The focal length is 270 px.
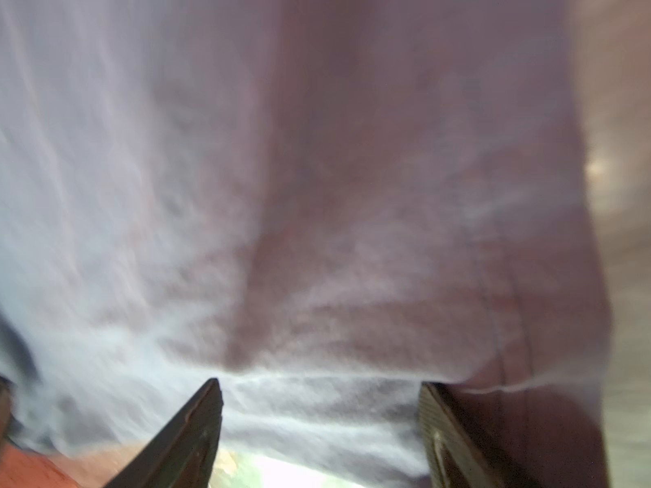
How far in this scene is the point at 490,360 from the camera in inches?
3.18

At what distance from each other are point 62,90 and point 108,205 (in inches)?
1.38

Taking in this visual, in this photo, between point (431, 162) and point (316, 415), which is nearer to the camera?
point (431, 162)

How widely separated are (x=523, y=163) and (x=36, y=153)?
0.500 ft

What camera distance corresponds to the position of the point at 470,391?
3.43 inches

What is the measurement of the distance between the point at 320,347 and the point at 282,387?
0.03 meters

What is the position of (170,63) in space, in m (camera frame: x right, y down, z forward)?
(-0.040, -0.044, 0.069)

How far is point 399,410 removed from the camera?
103 mm

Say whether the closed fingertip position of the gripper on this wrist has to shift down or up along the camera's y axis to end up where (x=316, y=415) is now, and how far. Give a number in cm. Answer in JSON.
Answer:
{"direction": "down", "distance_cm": 1.9}

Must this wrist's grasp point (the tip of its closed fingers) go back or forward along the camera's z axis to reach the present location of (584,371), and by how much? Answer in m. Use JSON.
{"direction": "back", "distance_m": 0.021}

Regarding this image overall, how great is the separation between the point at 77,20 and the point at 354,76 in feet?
0.25

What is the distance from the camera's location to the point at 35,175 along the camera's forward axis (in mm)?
101

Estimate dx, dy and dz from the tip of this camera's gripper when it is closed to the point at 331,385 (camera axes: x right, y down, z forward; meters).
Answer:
(0.004, 0.003, 0.014)

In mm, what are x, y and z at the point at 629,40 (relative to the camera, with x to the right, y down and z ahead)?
(50, -31, 46)

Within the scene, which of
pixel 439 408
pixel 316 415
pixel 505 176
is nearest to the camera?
pixel 505 176

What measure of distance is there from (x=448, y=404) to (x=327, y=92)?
89mm

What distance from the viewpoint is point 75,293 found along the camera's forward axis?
12.9cm

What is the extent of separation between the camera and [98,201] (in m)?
0.10

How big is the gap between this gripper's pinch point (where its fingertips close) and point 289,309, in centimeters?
3.0

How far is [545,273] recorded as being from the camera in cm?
6.8

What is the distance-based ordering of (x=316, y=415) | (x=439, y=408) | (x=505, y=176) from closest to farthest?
(x=505, y=176) → (x=439, y=408) → (x=316, y=415)

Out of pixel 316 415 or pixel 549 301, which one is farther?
pixel 316 415

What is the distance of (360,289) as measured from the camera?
3.45 inches

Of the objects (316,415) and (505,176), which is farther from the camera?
(316,415)

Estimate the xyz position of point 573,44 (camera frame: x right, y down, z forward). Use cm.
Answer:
(4.3, -3.2, 4.8)

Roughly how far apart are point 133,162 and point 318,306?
0.245 feet

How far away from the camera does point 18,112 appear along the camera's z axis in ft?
0.29
